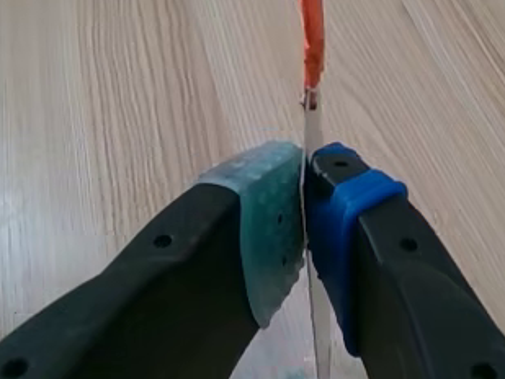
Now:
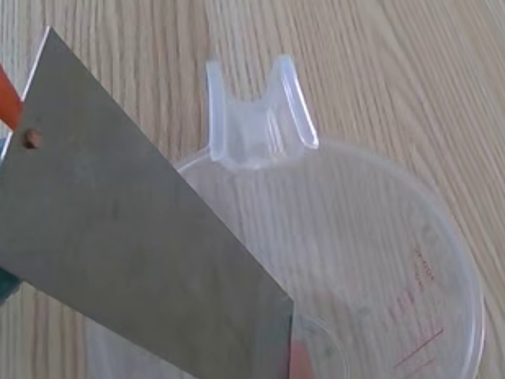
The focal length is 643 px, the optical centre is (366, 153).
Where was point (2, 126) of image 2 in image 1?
[91, 266]
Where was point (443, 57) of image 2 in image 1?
[425, 149]
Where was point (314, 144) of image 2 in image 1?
hidden
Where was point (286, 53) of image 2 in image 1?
hidden
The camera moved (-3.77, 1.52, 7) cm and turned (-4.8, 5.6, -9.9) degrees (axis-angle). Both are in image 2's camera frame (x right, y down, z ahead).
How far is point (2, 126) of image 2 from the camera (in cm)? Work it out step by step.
In image 1: (91, 266)
Lens distortion: too large to triangulate
Depth ≈ 26.5 cm
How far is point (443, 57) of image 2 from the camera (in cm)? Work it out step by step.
In image 1: (425, 149)
Lens distortion: small
Corrected for the turn = (425, 149) rotated by (4.8, -5.6, 9.9) degrees = (367, 100)
Disparity in x = 367 - 443 = -76 px
Pixels from centre = 367 - 366 = 1 px
Depth = (focal length · move right - pixels from centre · move ahead) / disparity = (643 · (-3.77) - 1 · 7) / (-76) = (-2424.11 - 7) / (-76) = -2431.11 / (-76) = 32.0 cm
